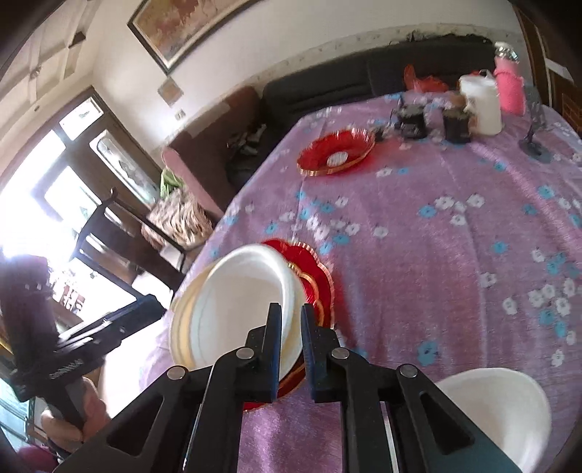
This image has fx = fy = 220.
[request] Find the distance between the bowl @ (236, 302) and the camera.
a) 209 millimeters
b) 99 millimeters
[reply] a)
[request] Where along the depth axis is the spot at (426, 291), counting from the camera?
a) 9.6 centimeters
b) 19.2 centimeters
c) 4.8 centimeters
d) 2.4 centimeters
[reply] b)
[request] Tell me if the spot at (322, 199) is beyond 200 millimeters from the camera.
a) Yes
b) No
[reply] a)
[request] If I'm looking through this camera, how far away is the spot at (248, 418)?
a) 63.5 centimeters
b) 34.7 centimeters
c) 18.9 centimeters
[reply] c)
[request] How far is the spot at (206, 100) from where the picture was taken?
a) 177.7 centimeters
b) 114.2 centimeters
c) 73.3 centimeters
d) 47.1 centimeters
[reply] a)
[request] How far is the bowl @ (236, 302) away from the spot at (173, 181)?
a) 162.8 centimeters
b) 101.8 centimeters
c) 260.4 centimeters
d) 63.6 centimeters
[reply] c)
